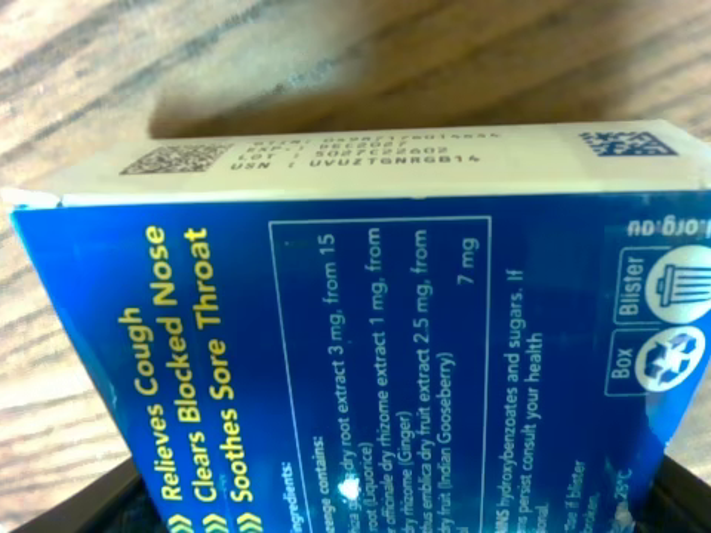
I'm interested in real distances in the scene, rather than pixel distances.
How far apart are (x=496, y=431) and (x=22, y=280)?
0.096m

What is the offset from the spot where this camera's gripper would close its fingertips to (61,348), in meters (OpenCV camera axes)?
(-0.072, -0.017, 0.015)

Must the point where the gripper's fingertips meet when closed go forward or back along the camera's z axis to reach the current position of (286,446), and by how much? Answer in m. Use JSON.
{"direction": "back", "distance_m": 0.031}

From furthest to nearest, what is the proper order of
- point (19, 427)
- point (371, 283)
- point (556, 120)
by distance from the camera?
point (19, 427) → point (556, 120) → point (371, 283)

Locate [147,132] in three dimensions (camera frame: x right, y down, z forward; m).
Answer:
(-0.035, -0.023, 0.084)

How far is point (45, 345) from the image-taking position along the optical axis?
110mm

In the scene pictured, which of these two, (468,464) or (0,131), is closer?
(468,464)

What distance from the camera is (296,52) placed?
75 millimetres

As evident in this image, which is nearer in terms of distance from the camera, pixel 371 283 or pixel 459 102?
pixel 371 283

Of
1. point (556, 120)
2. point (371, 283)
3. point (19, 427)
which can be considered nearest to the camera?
point (371, 283)

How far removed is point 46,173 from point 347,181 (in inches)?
2.63

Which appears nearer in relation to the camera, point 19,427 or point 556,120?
point 556,120

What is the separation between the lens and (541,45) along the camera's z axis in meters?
0.069

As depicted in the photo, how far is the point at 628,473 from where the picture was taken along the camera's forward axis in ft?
0.196

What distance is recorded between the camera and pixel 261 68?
0.076 m

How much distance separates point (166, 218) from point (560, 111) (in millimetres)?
60

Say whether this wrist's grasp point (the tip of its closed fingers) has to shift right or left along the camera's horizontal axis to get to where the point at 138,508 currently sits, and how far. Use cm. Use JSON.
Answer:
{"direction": "left", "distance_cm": 3.8}

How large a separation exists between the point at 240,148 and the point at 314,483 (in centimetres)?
4.6

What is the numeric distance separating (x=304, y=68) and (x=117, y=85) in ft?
0.100

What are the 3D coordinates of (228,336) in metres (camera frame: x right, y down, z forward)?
(-0.014, 0.008, 0.057)

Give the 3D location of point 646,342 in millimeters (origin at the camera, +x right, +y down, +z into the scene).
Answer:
(33, 9, 51)

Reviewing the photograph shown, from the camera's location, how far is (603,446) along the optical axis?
58 mm

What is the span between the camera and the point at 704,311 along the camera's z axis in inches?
1.92

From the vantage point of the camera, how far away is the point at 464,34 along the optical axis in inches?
2.76

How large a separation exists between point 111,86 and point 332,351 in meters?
0.058

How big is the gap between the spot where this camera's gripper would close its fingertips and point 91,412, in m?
0.075

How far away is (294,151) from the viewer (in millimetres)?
62
